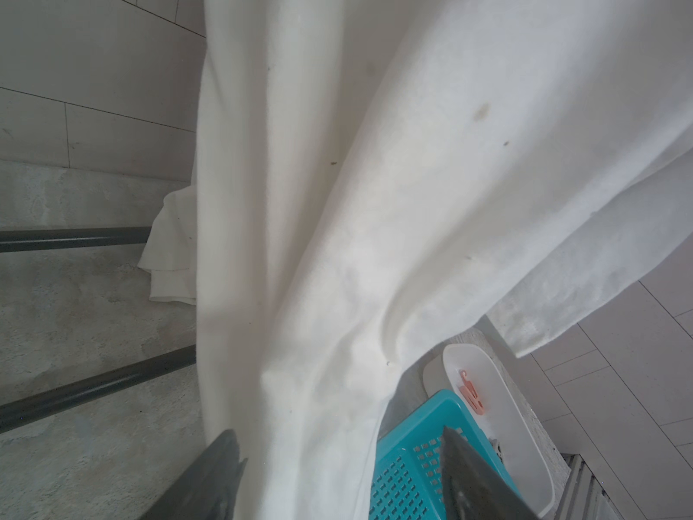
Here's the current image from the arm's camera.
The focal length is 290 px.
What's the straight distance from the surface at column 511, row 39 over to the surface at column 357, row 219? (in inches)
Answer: 2.8 inches
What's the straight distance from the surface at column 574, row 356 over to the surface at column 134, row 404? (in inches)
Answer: 33.1 inches
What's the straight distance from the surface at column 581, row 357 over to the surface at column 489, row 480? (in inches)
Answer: 31.5 inches
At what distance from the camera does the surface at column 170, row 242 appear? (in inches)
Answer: 13.3 inches
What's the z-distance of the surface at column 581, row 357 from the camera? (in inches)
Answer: 26.2 inches
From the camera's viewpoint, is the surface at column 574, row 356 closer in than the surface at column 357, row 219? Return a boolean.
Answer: false
